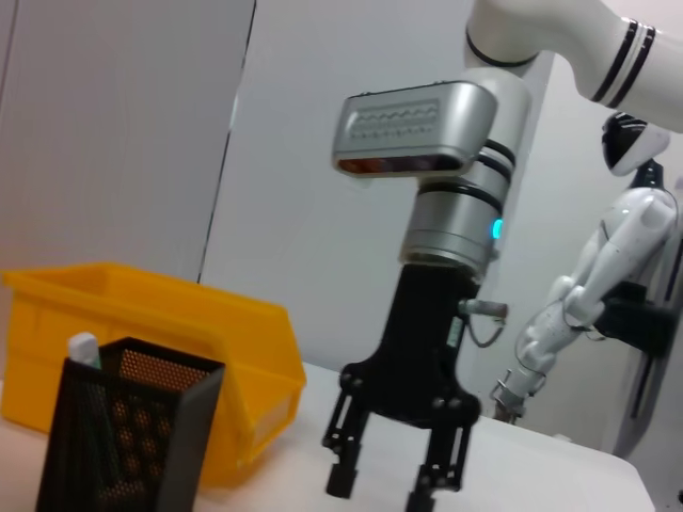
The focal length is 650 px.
closer one (point (44, 427), point (589, 452)):
point (44, 427)
viewer distance to point (381, 479) (meters):
0.563
closer to viewer point (366, 329) vs point (271, 435):
point (271, 435)
closer to viewer point (493, 277) vs point (376, 430):
point (376, 430)
